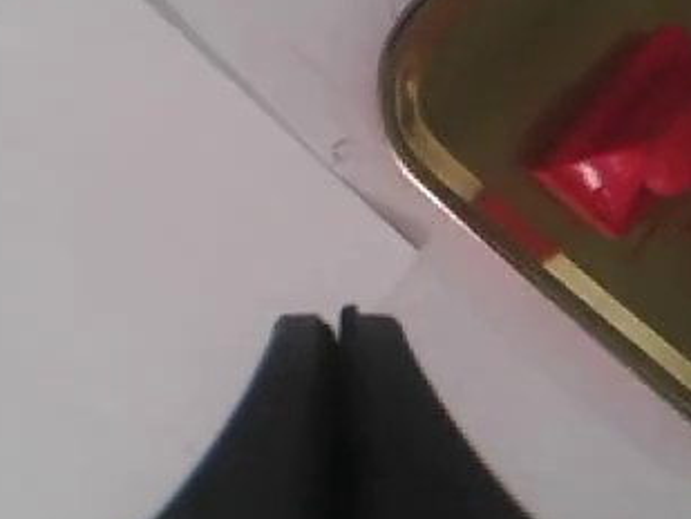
Question: Estimate the distance between the camera and the spot at (629,16). [cm]
Answer: 25cm

Question: Length of the straight line joining the spot at (522,439) and the spot at (157,401)? [cm]
Answer: 8cm

Question: Work out how far the spot at (68,282) is from the camera's viewpoint. [cm]
Answer: 25cm

Question: Is the camera more than 10cm away from the spot at (452,289)? Reply YES or NO.
Answer: YES

